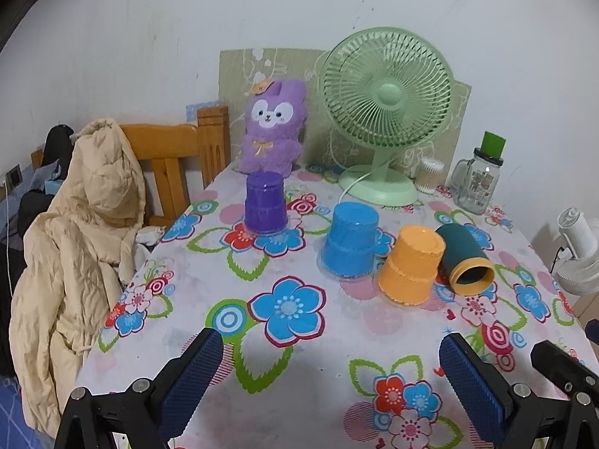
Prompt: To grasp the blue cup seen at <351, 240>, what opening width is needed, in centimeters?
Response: ~6.1 cm

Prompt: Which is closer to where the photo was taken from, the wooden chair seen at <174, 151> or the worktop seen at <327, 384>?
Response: the worktop

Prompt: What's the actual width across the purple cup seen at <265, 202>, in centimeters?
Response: ~5.9 cm

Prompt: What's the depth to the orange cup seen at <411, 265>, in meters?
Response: ~0.267 m

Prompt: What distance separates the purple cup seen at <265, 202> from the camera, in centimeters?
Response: ~34.6 cm

